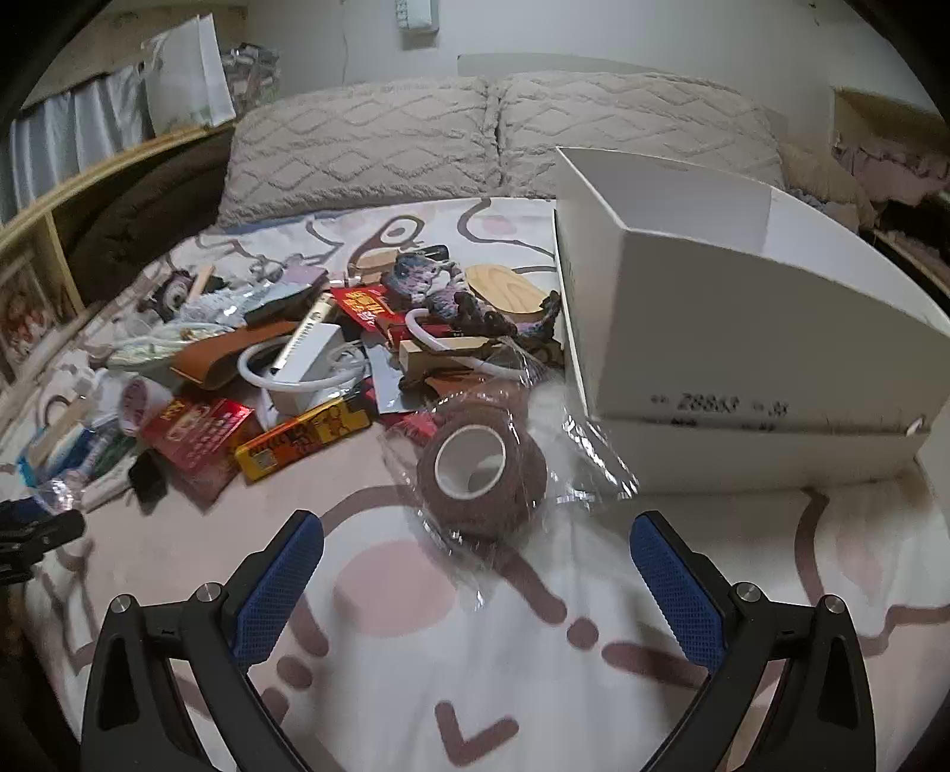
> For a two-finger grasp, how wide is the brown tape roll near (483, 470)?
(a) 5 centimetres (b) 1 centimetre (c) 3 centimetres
a
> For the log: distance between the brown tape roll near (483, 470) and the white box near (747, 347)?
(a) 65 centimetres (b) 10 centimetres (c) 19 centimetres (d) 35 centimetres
b
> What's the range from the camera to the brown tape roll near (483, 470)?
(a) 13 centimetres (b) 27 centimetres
a
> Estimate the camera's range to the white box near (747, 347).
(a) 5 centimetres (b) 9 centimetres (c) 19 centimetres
b
